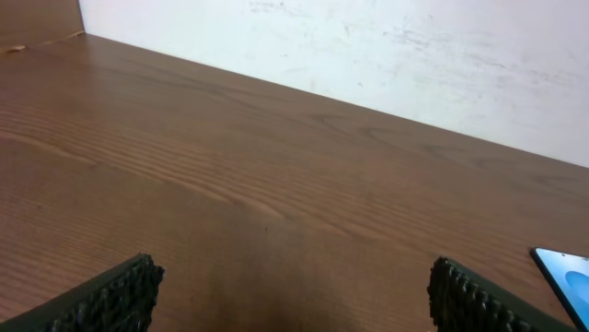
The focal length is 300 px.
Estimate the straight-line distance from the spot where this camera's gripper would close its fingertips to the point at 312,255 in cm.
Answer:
20.0

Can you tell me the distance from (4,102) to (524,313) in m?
0.529

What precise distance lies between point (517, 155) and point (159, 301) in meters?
0.639

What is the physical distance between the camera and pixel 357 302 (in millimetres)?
260

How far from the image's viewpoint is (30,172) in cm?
29.4

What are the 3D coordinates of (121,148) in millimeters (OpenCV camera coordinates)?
(-208, -22, 351)

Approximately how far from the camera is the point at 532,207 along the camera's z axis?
43.7 centimetres

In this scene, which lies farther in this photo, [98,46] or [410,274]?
[98,46]

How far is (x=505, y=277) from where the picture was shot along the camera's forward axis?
1.044 ft

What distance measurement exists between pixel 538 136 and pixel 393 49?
1.079ft

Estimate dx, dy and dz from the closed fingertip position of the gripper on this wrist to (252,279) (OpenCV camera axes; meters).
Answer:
(-0.037, 0.063, 0.160)

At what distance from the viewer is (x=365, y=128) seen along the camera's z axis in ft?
1.714

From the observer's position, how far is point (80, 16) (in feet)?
1.920

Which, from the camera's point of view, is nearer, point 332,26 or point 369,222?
point 369,222

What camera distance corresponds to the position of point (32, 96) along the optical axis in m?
0.395

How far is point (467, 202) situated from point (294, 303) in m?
0.298

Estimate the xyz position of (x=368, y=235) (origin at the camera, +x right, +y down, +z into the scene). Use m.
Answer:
(0.077, 0.075, 0.324)

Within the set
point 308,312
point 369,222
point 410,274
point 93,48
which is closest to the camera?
point 308,312

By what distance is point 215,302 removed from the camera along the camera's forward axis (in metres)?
0.233

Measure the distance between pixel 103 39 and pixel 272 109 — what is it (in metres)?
0.397

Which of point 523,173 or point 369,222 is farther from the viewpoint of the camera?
point 523,173

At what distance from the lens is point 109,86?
0.459m

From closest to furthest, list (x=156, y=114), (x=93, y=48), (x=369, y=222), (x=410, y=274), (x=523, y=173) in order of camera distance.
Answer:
1. (x=410, y=274)
2. (x=369, y=222)
3. (x=156, y=114)
4. (x=523, y=173)
5. (x=93, y=48)

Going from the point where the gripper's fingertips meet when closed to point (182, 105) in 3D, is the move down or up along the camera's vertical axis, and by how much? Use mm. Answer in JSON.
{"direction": "up", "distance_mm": 128}

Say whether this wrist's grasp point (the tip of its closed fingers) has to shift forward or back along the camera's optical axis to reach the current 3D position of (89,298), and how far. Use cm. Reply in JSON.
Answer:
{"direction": "back", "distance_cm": 3.0}

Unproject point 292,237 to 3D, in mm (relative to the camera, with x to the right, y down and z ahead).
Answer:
(-5, 71, 301)

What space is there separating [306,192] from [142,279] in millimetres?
278
